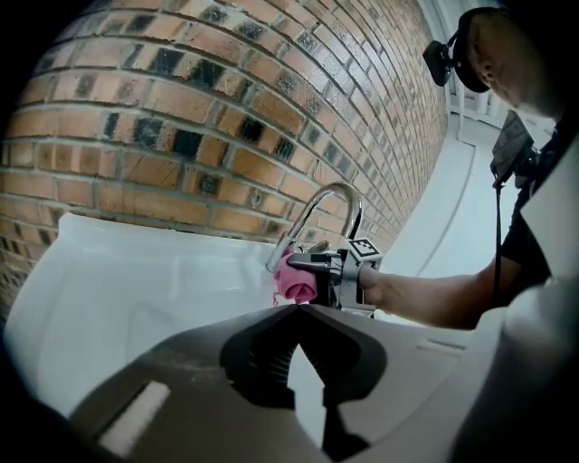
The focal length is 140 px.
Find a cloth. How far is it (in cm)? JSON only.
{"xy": [296, 283], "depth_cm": 24.0}
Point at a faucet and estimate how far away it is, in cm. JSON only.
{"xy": [288, 239], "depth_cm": 31.3}
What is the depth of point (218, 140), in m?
0.195
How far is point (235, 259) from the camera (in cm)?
30.7
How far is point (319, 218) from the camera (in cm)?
43.9
